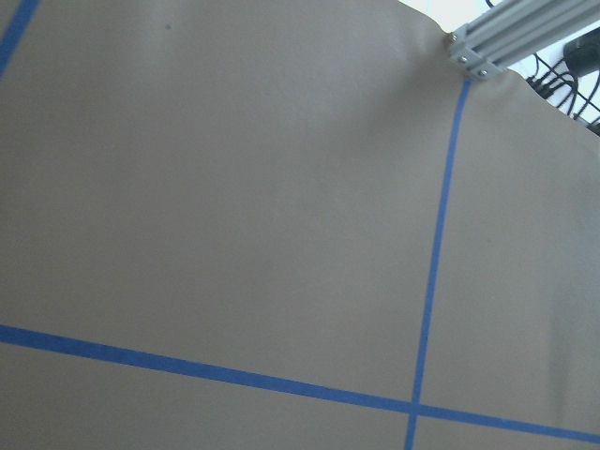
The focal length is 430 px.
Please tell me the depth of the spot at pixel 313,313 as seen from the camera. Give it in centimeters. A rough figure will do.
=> About 37 centimeters.
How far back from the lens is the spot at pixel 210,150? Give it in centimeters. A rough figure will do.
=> I'd estimate 34 centimeters.
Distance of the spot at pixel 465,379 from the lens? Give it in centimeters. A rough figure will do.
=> It's 44 centimeters away.
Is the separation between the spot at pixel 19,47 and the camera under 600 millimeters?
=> yes
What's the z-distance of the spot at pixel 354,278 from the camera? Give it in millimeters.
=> I'd estimate 391 millimeters.
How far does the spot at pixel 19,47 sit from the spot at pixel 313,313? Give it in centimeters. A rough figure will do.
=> About 29 centimeters, straight-line.
